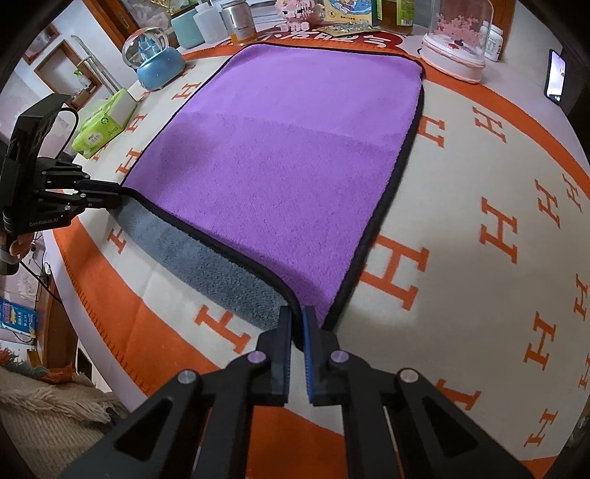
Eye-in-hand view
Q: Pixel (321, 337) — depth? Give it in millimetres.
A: Pixel (321, 337) sits 91mm from the camera.
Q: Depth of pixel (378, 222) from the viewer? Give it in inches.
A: Relative to the camera, pixel (378, 222) sits at a depth of 5.9in.
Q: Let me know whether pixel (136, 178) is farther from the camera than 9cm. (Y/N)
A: Y.
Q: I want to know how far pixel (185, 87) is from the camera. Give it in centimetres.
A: In this image, the depth of pixel (185, 87) is roughly 27.1cm.
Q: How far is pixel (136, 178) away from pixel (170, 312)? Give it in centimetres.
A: The real-world distance between pixel (136, 178) and pixel (170, 312) is approximately 17.6cm.
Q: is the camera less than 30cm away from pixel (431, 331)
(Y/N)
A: Y.
